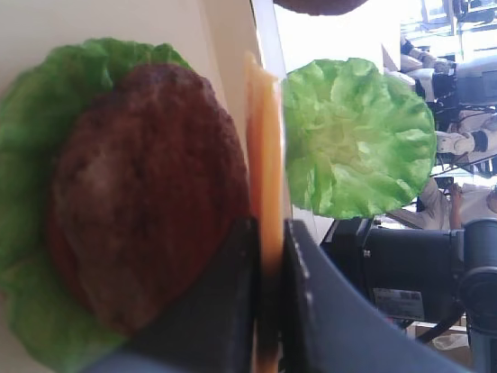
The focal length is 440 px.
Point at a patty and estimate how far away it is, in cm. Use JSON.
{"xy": [150, 183], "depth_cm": 13.2}
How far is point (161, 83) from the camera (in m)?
0.138
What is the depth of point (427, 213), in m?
3.273
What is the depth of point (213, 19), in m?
0.240
